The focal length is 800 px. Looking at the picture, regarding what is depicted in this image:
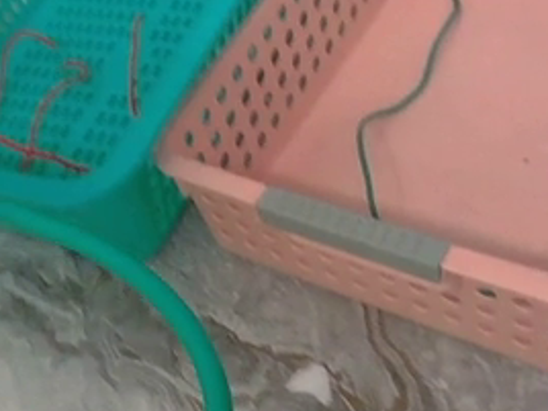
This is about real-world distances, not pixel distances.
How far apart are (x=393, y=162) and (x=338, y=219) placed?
0.416 ft

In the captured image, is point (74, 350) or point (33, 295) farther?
point (33, 295)

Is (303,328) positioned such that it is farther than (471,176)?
No

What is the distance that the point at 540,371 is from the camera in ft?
1.149

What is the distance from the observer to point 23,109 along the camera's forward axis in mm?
526

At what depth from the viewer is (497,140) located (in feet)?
1.410

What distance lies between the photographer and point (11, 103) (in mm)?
530

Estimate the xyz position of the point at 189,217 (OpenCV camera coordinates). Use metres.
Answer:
(-0.047, 0.007, 0.442)

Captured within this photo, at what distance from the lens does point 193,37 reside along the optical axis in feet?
1.204

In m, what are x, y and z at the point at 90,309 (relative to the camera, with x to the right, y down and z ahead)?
(-0.098, 0.055, 0.416)

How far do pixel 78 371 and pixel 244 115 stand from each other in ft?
0.508

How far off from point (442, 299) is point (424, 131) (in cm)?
13.1

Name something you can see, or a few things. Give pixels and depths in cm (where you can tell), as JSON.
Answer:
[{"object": "pink basket", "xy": [546, 74], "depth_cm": 45.1}, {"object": "bright green cable", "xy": [221, 401]}]

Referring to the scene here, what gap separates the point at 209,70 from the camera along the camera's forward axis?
37.9 centimetres

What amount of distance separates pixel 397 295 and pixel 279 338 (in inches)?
2.48

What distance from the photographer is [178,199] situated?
42.5cm

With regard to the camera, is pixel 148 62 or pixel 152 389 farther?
pixel 148 62

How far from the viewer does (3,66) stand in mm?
539
